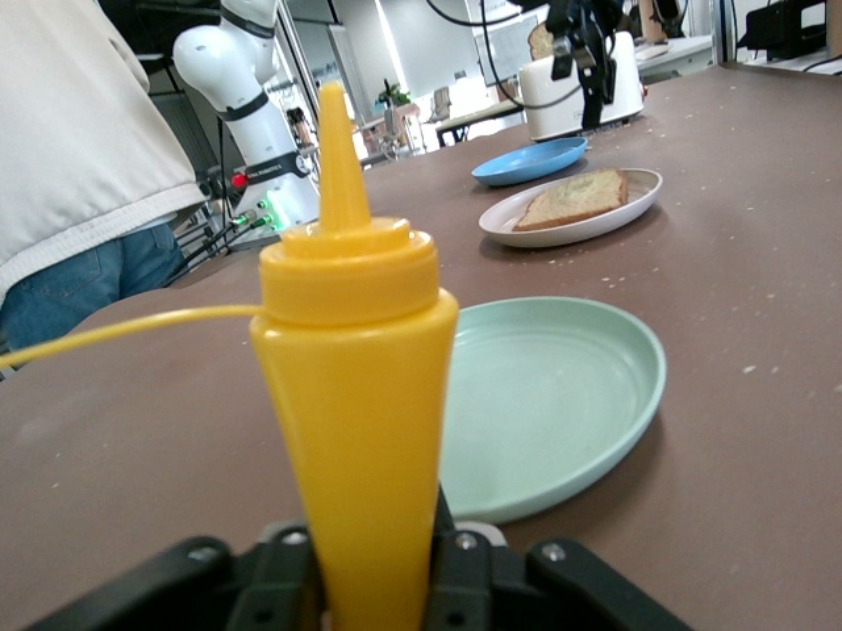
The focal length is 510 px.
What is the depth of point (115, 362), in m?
0.632
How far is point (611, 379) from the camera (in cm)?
28.1
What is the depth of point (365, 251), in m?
0.092
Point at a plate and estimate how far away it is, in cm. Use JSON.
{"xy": [559, 377], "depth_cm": 30.1}
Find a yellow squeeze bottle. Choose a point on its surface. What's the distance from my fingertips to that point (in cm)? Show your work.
Where the fingertips would meet: pixel (390, 503), depth ≈ 16.4 cm
Yellow squeeze bottle: pixel (351, 338), depth ≈ 9.1 cm
Ahead = object depth - fingertip depth = 9.1 - 16.4 = -7.3 cm
Right of the fingertips ≈ -0.2 cm
Down from the fingertips ≈ -5.6 cm
Total distance = sqrt(ahead^2 + right^2 + down^2) = sqrt((-7.3)^2 + (-0.2)^2 + (-5.6)^2) = 9.2 cm
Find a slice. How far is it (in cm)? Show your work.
Location: (586, 196)
Opposite edges: (525, 213), (626, 184)
Apparent span = sqrt((626 - 525)^2 + (213 - 184)^2) = 105 px
Real span ≈ 11.0 cm
Depth = focal length * real span / apparent span = 510 * 11.0 / 105 = 53.4 cm
